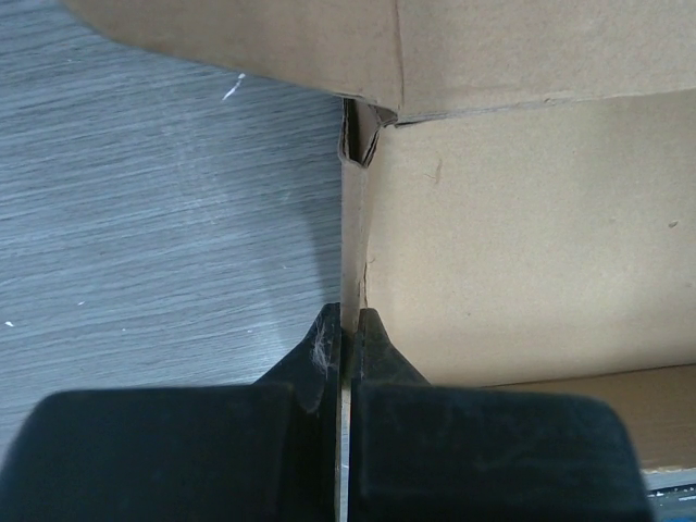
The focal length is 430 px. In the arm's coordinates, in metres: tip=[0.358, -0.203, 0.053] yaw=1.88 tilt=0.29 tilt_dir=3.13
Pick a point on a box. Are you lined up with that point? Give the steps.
Box: pixel (518, 138)
Going straight down, the gripper lands at: (334, 249)
Error right in the picture ≈ 0.067 m
Error up in the picture ≈ 0.049 m
Picture right, in the arm's axes = (cos(yaw), sin(yaw)) = (cos(1.88), sin(1.88)) = (-0.304, 0.953)
Picture up, in the arm's axes = (-sin(yaw), cos(yaw)) = (-0.953, -0.304)
Move = error right * picture right + error up * picture up = 0.067 * (-0.304, 0.953) + 0.049 * (-0.953, -0.304) = (-0.067, 0.049) m
Target = tip + move = (0.358, -0.203) + (-0.067, 0.049) = (0.291, -0.154) m
Distance to move = sqrt((-0.067)^2 + 0.049^2) = 0.083 m
Lined up (within 0.02 m)? 0.083 >= 0.02, so no
